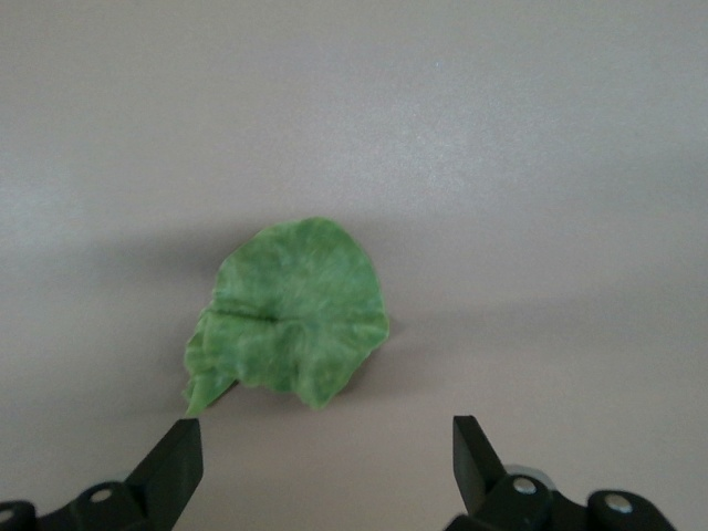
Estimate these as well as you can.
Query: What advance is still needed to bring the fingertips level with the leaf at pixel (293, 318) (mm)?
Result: Roughly 99 millimeters.
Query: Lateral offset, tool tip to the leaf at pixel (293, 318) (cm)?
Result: Left 2.6 centimeters.
